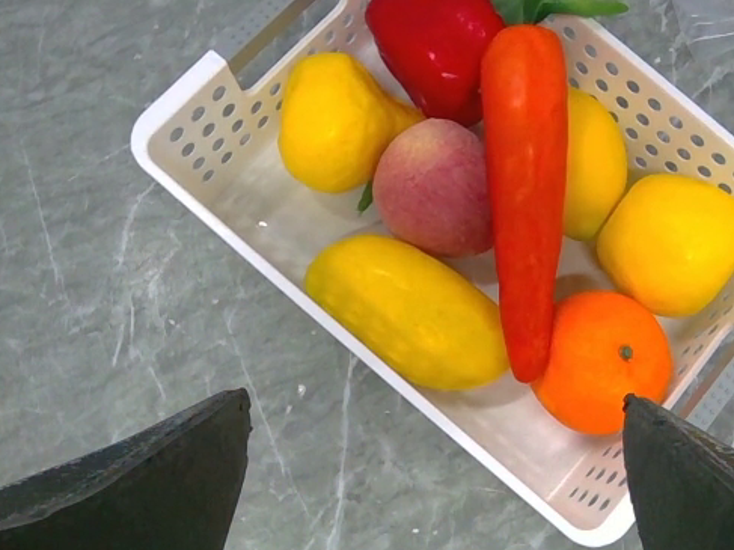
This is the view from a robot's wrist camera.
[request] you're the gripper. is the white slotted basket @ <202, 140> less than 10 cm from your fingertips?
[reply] No
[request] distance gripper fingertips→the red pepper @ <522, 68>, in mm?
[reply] 218
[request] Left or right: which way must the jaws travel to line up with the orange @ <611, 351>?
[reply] right
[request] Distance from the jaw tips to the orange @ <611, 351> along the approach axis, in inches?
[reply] 4.5
